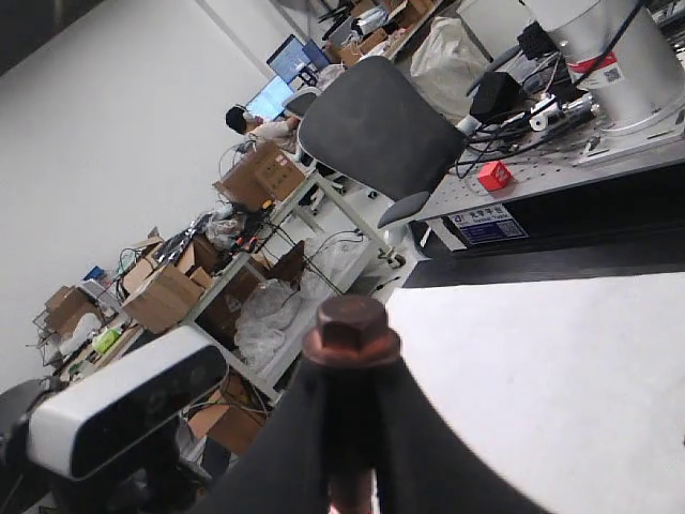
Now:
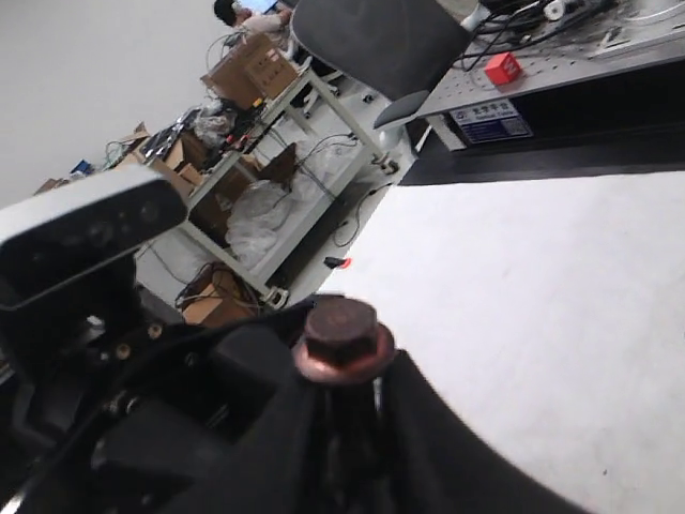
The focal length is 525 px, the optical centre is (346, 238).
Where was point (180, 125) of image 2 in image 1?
[192, 230]
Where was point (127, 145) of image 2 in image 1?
[140, 250]
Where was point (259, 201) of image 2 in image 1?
[268, 301]
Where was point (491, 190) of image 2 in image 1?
[492, 291]
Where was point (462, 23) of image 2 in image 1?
[458, 125]
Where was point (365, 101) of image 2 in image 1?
[370, 197]
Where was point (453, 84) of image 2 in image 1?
[449, 189]
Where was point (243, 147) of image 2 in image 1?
[253, 248]
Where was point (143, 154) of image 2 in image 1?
[156, 260]
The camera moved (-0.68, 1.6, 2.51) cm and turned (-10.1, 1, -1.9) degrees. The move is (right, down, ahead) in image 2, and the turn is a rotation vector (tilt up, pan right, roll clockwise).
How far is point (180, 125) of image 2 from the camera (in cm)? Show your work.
In image 1: (192, 230)
Lens distortion: small
With the camera's turn undone = (192, 230) rotated by (10.1, -1, 1.9) degrees = (181, 130)
Parallax in y = 130 - 125 = 5 px, too small to triangulate
Depth by eye ≈ 265.1 cm
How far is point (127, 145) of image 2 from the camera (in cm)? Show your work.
In image 1: (140, 250)
Lens distortion: small
With the camera's turn undone = (140, 250) rotated by (10.1, -1, 1.9) degrees = (128, 149)
Parallax in y = 149 - 145 = 4 px, too small to triangulate
Depth by eye ≈ 305.3 cm
